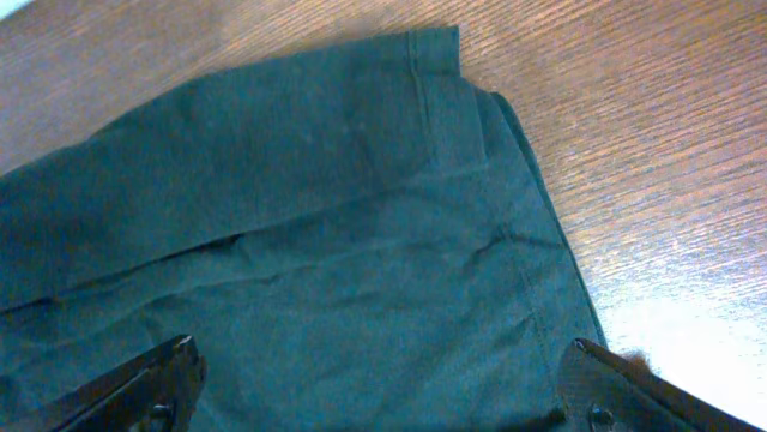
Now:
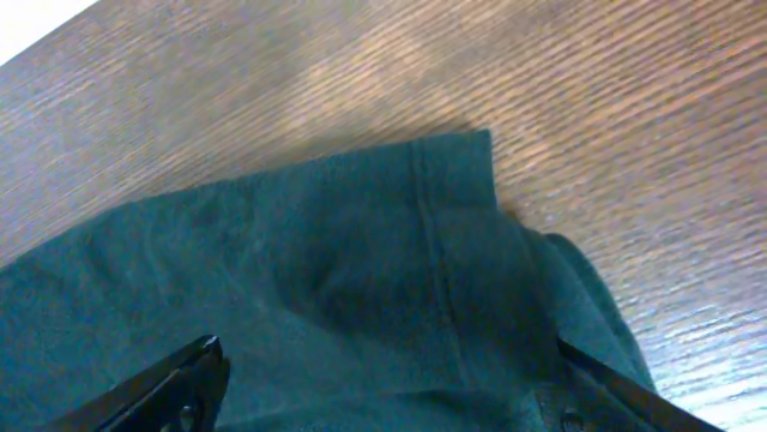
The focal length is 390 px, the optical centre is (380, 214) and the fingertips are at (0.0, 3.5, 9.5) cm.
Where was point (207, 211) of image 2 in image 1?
[268, 78]
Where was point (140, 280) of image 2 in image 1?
[219, 125]
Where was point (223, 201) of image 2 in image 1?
[281, 69]
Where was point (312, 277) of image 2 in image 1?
[346, 112]
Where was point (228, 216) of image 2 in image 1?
[286, 79]
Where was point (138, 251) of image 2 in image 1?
[217, 105]
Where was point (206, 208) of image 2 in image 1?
[269, 74]
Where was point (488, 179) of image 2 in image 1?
[456, 58]
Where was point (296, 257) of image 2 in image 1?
[335, 101]
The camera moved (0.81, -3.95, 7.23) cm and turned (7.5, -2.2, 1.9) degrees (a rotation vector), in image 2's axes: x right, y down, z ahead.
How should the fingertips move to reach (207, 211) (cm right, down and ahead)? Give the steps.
Same point in image 1: (268, 78)
Lens distortion: small
Corrected for the turn = (268, 78) rotated by (-7.5, 2.2, -1.9) degrees = (284, 137)
Shift in x = 284 - 207 = 77 px
Pixels from centre = 284 - 380 = -96 px
Depth = (focal length * move right - pixels from centre * move ahead) / shift = (390 * 0.81 - (-96) * 7.23) / 77 = (315.9 - (-694.08)) / 77 = 1009.98 / 77 = 13.1 cm
Right of the camera = (x - centre x) * depth / focal length = (207 - 380) * 13.1 / 390 = -5.8 cm
Down from the camera = (y - centre y) * depth / focal length = (211 - 214) * 13.1 / 390 = -0.1 cm
From the fingertips = (right, down, depth) - fingertips = (-5.8, -0.1, 13.1) - (0.0, 3.5, 9.5) = (-5.8, -3.6, 3.6) cm
Between the fingers? no
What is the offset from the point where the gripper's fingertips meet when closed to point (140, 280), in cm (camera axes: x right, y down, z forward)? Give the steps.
Same point in image 1: (219, 125)
Lens distortion: small
Corrected for the turn = (219, 125) rotated by (-7.5, 2.2, -1.9) degrees = (237, 183)
Shift in x = 237 - 140 = 97 px
Pixels from centre = 237 - 380 = -143 px
Depth = (focal length * move right - pixels from centre * move ahead) / shift = (390 * 0.81 - (-143) * 7.23) / 97 = (315.9 - (-1033.89)) / 97 = 1349.79 / 97 = 13.9 cm
Right of the camera = (x - centre x) * depth / focal length = (140 - 380) * 13.9 / 390 = -8.6 cm
Down from the camera = (y - centre y) * depth / focal length = (280 - 214) * 13.9 / 390 = 2.4 cm
From the fingertips = (right, down, depth) - fingertips = (-8.6, 2.4, 13.9) - (0.0, 3.5, 9.5) = (-8.6, -1.1, 4.4) cm
Between the fingers? no
